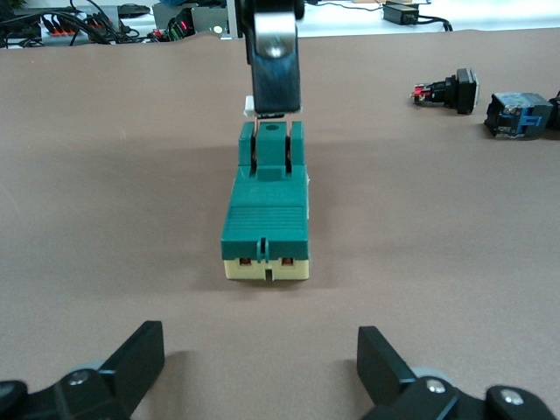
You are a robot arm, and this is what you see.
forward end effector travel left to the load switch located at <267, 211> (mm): 22
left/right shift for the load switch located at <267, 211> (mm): 2 to the right
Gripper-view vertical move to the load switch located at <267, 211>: up
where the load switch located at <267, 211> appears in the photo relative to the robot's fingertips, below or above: above
